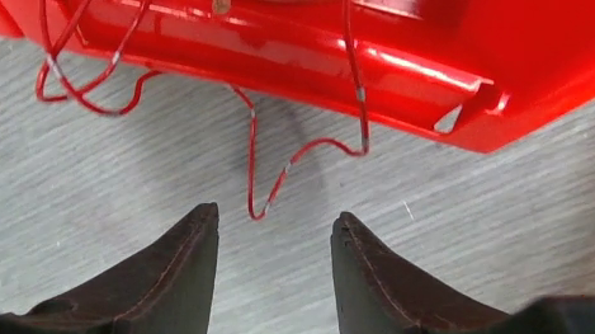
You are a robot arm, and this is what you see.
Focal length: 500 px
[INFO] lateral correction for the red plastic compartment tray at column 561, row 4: right
